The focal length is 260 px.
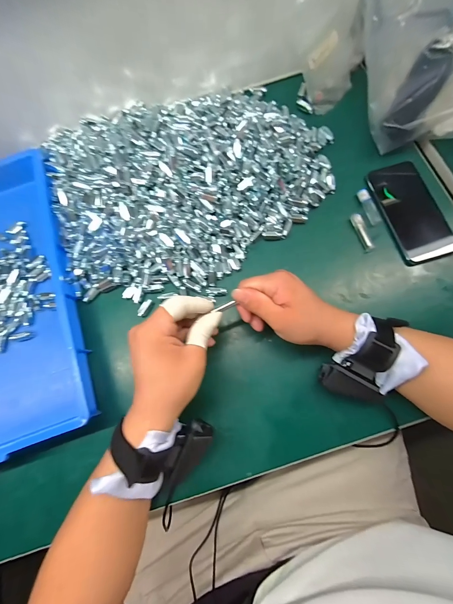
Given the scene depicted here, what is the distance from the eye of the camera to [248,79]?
17.63 inches

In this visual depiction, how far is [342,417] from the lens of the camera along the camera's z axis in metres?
0.315

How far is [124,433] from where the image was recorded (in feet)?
0.833

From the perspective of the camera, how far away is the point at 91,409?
13.04 inches

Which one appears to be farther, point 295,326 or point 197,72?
point 197,72

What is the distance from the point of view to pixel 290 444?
1.056 ft

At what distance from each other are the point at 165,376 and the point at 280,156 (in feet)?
1.122

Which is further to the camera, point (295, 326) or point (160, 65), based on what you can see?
point (160, 65)

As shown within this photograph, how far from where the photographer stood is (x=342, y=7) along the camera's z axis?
37.9 cm

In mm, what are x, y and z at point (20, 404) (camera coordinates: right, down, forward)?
(-276, 138, 352)

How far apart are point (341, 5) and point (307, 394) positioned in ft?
1.799

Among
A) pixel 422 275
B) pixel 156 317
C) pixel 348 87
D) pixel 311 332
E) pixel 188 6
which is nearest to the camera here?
pixel 156 317

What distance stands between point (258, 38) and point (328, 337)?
483mm

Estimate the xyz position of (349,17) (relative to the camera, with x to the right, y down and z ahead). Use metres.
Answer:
(0.188, -0.433, 0.400)

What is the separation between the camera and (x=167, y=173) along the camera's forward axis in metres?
0.369

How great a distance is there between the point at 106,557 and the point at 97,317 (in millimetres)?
271

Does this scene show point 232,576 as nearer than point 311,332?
No

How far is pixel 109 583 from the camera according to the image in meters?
0.252

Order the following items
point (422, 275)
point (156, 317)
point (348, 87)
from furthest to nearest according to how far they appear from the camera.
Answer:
point (348, 87)
point (422, 275)
point (156, 317)

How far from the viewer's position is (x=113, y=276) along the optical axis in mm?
381

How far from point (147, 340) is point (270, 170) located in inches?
11.77

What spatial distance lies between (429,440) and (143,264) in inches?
20.77

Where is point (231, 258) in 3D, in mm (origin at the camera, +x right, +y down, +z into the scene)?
(8, -63, 378)
